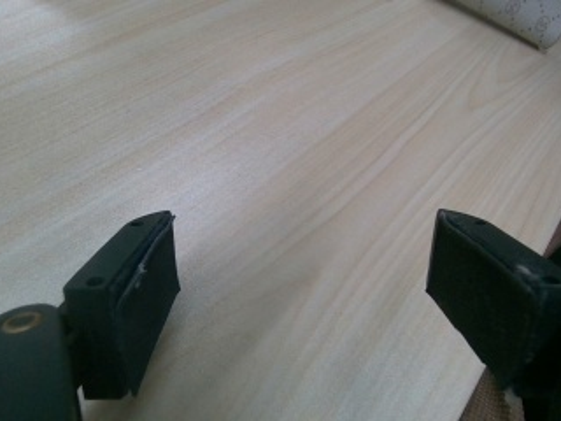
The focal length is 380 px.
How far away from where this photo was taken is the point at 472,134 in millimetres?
200

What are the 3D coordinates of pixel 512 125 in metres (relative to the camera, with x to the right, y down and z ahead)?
(0.129, -0.047, 0.215)

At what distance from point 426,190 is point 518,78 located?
0.418 ft

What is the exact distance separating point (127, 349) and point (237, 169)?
0.088 m

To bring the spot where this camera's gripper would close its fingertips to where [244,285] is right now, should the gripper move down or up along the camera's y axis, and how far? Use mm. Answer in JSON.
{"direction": "down", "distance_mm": 18}

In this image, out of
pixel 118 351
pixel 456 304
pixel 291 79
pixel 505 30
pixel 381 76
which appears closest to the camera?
pixel 118 351

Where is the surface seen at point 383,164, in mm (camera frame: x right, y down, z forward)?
(45, -21, 170)

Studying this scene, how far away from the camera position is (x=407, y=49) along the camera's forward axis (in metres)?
0.212

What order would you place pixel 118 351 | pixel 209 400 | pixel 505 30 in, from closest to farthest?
1. pixel 118 351
2. pixel 209 400
3. pixel 505 30

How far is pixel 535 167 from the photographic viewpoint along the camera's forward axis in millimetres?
206

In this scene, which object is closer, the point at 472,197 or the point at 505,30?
the point at 472,197

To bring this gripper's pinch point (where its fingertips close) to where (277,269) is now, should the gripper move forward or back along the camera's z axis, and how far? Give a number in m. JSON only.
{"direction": "forward", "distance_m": 0.020}

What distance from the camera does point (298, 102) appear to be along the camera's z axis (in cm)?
16.8

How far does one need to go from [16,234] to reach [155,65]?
82 millimetres

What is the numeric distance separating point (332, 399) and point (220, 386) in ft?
0.120

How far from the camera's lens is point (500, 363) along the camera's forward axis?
75mm

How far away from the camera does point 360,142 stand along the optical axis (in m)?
0.171

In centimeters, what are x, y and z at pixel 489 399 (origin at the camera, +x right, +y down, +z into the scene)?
(7.7, 7.0, 14.2)

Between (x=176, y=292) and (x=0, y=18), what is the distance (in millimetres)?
123

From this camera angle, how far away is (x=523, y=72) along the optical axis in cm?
24.3

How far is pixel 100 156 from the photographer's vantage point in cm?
12.7

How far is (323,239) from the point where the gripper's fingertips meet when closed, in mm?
33

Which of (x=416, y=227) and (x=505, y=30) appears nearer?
(x=416, y=227)

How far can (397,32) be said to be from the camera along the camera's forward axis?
0.216 metres

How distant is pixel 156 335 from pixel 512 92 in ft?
0.794

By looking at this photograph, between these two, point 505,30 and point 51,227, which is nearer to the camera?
point 51,227

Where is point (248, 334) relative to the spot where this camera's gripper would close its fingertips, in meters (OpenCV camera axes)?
(-0.016, 0.033, 0.008)
